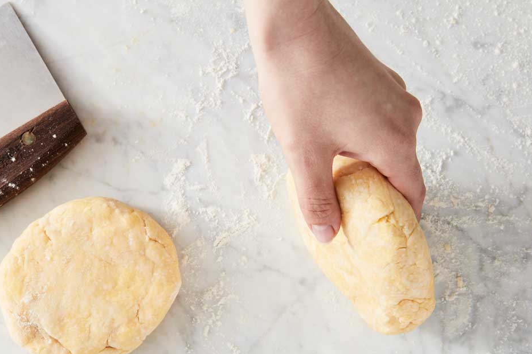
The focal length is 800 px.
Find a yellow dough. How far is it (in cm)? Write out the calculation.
Position in the image: (88, 283)
Endpoints: (8, 330), (167, 234)
Size in pixels = √((167 − 8)² + (330 − 234)²) = 186 px
Actual size ≈ 12.3 cm
Depth = focal length × actual size / size in pixels = 800 × 12.3 / 186 = 52.9 cm
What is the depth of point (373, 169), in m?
0.48
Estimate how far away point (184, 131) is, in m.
0.57
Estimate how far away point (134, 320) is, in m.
0.53
